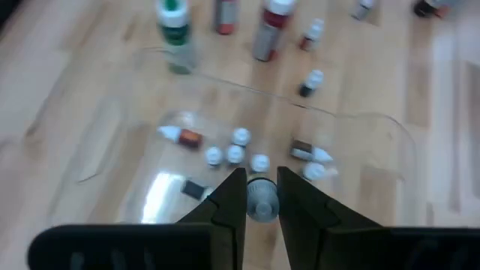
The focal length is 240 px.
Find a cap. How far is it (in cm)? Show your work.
Position in the image: (262, 199)
Opposite edges: (262, 178), (262, 222)
Size in pixels = 222 - 178 = 44 px
True size ≈ 1.7 cm
Distance from the camera = focal length × true size / size in pixels = 240 × 1.7 / 44 = 9.3 cm
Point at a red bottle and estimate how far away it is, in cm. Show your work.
Position in the image: (272, 32)
Opposite edges: (260, 24), (282, 32)
Size in pixels = √((282 - 260)² + (32 - 24)²) = 23 px
True size ≈ 2.8 cm
Distance from the camera = focal length × true size / size in pixels = 240 × 2.8 / 23 = 29.2 cm
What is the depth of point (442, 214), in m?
0.307
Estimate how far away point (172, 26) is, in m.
0.238
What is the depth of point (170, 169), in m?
0.281
